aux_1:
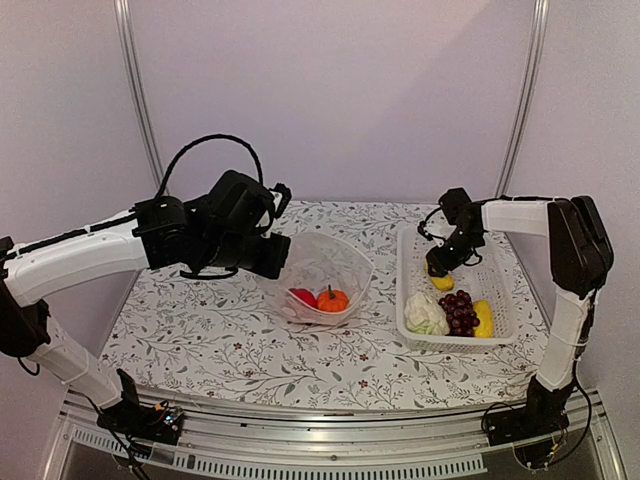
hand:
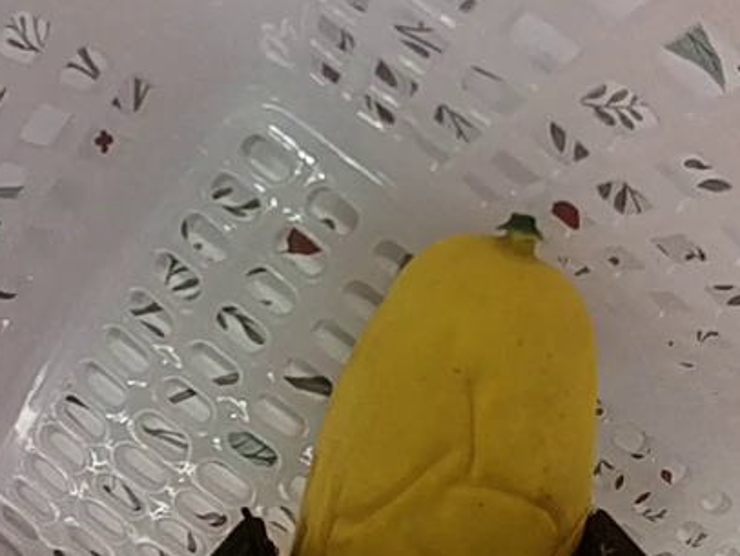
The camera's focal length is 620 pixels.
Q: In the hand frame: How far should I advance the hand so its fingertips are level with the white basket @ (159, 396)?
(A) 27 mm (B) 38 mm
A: A
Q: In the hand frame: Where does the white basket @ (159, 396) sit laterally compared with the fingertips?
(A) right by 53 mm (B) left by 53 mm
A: B
